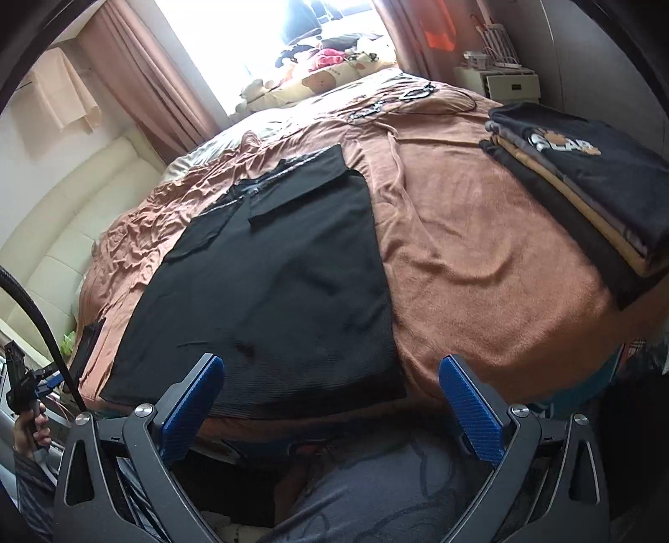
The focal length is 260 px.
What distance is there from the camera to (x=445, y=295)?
0.730 feet

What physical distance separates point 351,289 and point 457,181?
8.18 inches

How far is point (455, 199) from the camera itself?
0.942 feet

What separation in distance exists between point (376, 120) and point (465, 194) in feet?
1.29

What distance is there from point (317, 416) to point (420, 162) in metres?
0.39

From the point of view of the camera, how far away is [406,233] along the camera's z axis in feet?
0.95

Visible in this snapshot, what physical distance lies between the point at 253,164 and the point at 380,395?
2.471ft

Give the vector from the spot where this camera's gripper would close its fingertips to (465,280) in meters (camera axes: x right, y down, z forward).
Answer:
(0.124, -0.038, 0.093)

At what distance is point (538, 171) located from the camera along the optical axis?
0.23m

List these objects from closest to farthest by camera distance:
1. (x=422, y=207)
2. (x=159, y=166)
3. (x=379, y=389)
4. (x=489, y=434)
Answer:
1. (x=489, y=434)
2. (x=379, y=389)
3. (x=422, y=207)
4. (x=159, y=166)

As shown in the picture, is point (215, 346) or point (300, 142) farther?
point (300, 142)

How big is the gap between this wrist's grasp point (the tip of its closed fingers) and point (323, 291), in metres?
0.17

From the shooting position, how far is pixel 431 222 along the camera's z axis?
0.929ft

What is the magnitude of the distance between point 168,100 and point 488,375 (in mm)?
2158

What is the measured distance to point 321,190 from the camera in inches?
17.34

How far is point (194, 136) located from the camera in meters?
1.50

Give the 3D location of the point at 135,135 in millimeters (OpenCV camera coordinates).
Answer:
(-1473, -1107, 1312)

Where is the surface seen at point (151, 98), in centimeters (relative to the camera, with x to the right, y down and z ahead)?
(-126.2, -130.0, 115.1)

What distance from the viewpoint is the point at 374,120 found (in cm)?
55.2

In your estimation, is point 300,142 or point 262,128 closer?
point 300,142

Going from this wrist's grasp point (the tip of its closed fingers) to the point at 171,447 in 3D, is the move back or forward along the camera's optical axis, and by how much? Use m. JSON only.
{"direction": "back", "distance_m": 0.069}

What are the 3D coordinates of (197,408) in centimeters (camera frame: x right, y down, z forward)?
(-5.1, 4.8, 8.3)

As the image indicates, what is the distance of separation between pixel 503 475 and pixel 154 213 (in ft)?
4.28

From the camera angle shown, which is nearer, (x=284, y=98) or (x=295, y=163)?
(x=295, y=163)

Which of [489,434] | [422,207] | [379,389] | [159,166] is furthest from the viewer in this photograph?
[159,166]

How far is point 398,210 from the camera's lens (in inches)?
12.47

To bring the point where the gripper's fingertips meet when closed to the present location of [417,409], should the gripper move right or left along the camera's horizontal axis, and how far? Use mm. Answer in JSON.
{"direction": "right", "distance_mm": 84}
